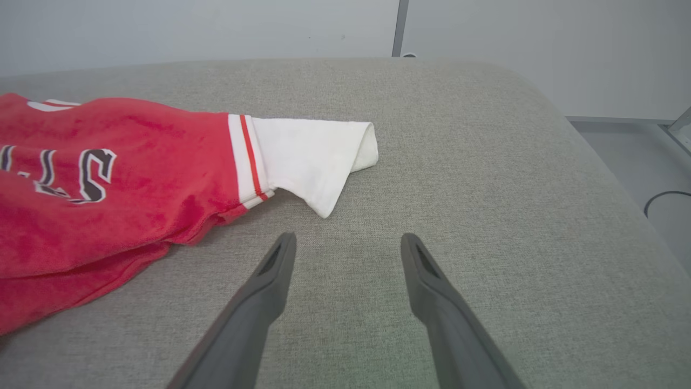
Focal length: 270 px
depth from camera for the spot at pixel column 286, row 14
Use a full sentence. Relative to the camera, the spot at pixel column 286, row 14 sits at a depth of 0.466m.
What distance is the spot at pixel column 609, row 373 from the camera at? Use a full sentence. The image puts the spot at pixel column 609, row 373 at a depth of 0.141m.
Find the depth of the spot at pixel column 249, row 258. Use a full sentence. The distance from the camera to the spot at pixel column 249, row 258 is 0.170m.
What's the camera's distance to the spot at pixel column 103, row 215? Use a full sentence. The camera is separated from the spot at pixel column 103, row 215 by 0.148m.
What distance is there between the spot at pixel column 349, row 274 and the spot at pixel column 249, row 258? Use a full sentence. The 3D distance between the spot at pixel column 349, row 274 and the spot at pixel column 249, row 258 comes to 0.065m.
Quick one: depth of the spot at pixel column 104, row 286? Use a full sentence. Along the camera's viewing axis, the spot at pixel column 104, row 286 is 0.154m out.
